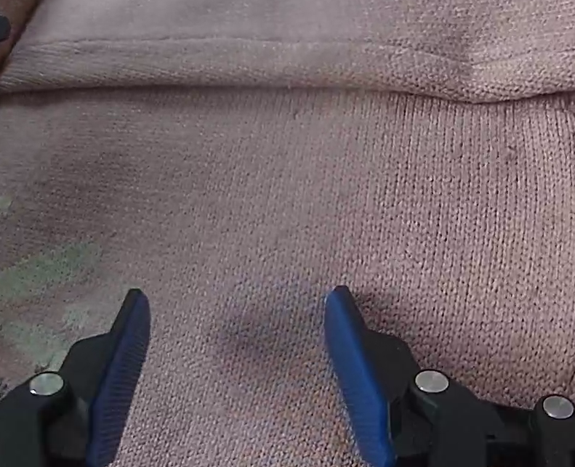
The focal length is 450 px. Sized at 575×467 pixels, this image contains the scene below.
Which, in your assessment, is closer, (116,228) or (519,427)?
(519,427)

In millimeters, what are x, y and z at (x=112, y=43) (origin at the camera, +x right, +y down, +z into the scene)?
(-80, -87, 181)

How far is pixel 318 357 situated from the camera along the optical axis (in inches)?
4.75

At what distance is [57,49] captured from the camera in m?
0.190

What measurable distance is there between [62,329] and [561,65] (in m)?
0.188

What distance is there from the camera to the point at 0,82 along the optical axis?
0.196m

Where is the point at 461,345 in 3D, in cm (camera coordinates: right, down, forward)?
(4.5, 3.0, 10.7)

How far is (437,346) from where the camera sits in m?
0.110

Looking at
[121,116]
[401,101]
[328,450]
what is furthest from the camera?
[121,116]

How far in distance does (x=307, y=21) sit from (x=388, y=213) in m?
0.081

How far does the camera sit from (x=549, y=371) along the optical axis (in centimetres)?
9.5

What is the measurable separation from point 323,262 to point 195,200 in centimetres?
4.9

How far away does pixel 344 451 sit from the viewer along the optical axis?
4.32 inches

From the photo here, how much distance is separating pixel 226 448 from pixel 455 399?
0.235 feet

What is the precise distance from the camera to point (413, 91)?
0.134 metres

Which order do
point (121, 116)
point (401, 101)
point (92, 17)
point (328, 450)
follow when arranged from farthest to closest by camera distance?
point (92, 17)
point (121, 116)
point (401, 101)
point (328, 450)

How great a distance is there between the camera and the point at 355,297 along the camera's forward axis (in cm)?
12.2

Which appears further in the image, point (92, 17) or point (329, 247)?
point (92, 17)

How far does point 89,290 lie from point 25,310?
0.033 metres

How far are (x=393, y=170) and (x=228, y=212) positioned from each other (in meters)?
0.054

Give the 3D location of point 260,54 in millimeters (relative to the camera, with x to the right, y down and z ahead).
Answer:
(-9, -66, 154)

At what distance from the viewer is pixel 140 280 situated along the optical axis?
0.143 m
